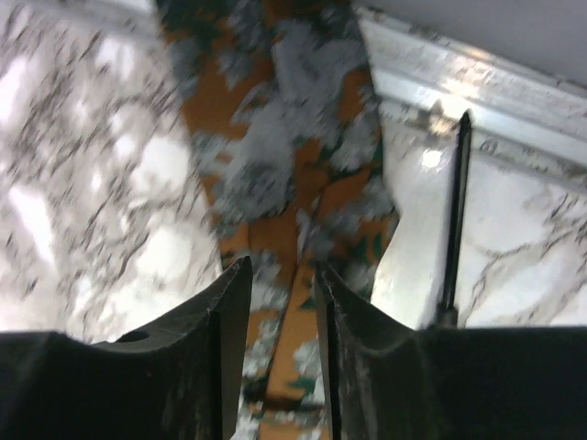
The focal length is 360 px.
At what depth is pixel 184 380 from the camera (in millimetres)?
70

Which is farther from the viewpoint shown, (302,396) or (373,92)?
(302,396)

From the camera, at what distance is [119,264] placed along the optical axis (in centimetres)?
17.3

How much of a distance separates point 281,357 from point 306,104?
11.3cm

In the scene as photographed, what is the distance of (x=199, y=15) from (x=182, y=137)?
48 mm

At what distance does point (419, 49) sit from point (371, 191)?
54 millimetres

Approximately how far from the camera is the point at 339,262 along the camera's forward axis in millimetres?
147

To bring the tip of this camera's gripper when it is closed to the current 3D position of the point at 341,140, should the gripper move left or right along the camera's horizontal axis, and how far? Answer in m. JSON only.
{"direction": "right", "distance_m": 0.023}

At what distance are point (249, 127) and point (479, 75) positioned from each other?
86mm

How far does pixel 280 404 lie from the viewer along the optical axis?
0.177 metres

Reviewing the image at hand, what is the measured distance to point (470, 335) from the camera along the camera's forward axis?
0.034 meters

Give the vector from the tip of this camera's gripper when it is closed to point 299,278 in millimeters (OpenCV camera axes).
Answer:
(7, 4, 3)

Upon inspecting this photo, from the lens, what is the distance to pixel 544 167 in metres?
0.141

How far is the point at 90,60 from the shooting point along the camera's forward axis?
5.58 inches

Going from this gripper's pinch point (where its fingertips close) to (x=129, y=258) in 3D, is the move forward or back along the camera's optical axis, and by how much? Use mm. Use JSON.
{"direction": "forward", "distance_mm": 23}

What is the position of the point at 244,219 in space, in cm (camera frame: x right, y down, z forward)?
(-2.1, -0.1, 14.3)

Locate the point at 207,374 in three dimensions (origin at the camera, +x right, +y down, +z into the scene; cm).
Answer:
(-2.1, 3.7, 8.7)

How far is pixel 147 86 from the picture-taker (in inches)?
5.66

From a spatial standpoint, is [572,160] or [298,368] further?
[298,368]

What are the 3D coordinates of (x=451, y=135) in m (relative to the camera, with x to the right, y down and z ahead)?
(0.061, -0.034, 0.139)

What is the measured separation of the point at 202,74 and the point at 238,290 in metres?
0.076

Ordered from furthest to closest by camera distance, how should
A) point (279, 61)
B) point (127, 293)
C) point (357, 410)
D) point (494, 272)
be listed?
point (127, 293), point (494, 272), point (279, 61), point (357, 410)

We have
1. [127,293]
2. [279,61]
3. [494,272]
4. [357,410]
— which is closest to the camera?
[357,410]

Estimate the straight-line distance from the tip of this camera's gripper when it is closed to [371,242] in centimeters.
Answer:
3.8

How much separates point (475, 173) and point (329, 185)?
0.197ft

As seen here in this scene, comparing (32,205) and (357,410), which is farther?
(32,205)

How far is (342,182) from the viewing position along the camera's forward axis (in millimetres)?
138
